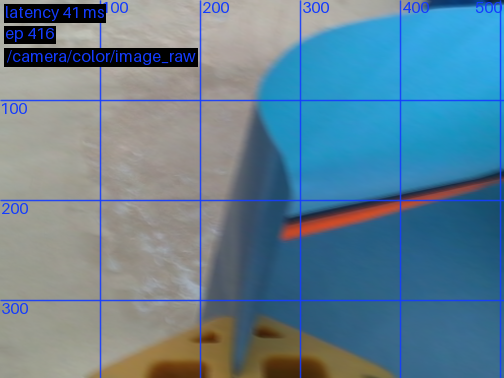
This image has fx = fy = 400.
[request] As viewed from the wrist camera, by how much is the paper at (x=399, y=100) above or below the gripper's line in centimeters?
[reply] A correction of 4.5 cm up.
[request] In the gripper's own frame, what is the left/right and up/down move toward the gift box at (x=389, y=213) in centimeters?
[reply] The offset is 5.3 cm to the right and 0.4 cm up.
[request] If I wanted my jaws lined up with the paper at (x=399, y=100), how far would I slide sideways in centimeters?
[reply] Looks like 4.6 cm to the right.
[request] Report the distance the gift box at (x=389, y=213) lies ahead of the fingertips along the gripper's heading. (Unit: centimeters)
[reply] It's 5.0 cm.
